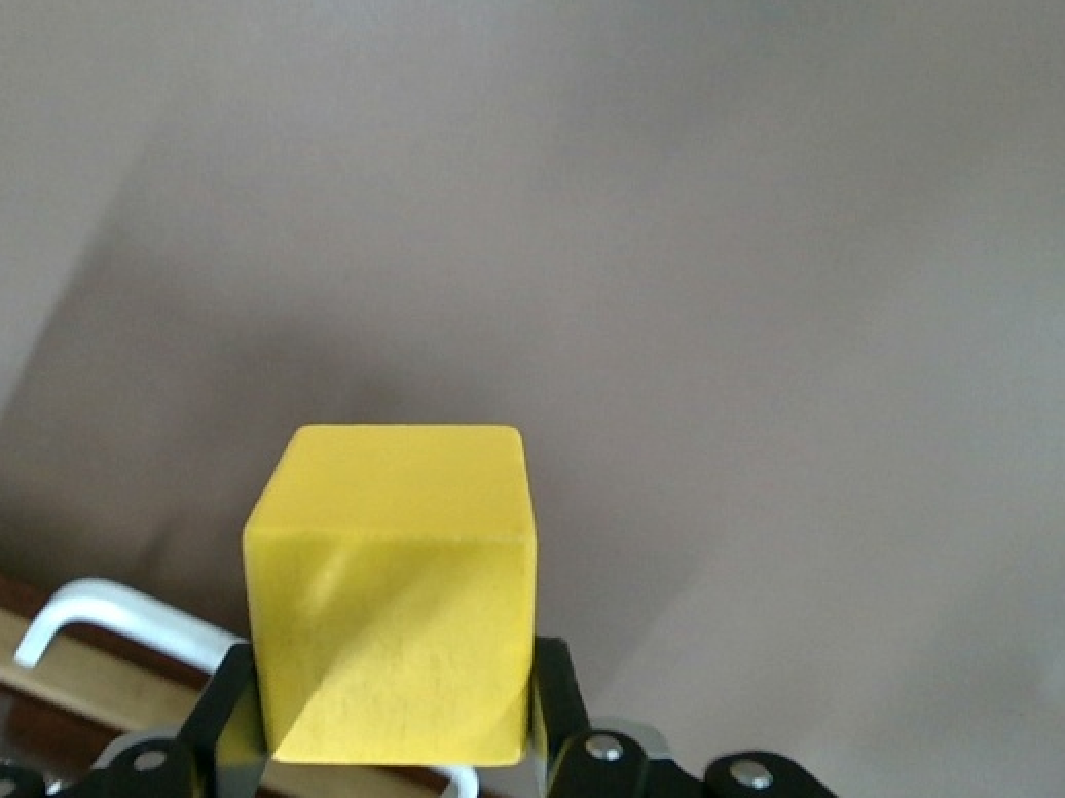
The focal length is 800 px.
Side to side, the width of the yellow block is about 1.9 inches.
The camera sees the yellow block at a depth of 5.1 inches.
